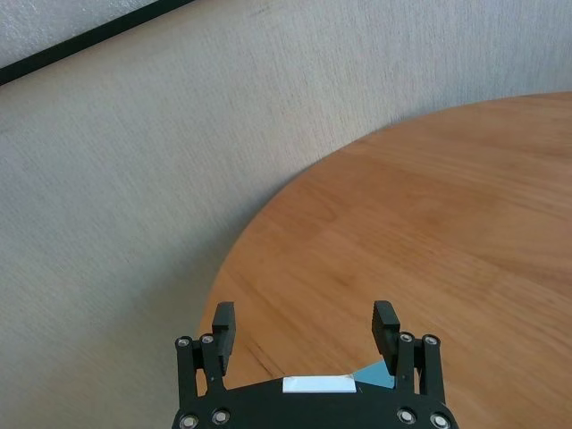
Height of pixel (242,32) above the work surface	19.3 cm.
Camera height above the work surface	25.9 cm.
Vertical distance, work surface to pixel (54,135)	18.2 cm.
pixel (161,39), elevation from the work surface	21.9 cm.
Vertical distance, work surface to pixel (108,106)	18.4 cm.
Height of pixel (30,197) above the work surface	13.5 cm.
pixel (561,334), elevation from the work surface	0.0 cm.
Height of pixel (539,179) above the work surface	0.0 cm.
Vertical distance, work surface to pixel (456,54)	4.7 cm.
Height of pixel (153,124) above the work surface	14.7 cm.
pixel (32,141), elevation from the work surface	18.5 cm.
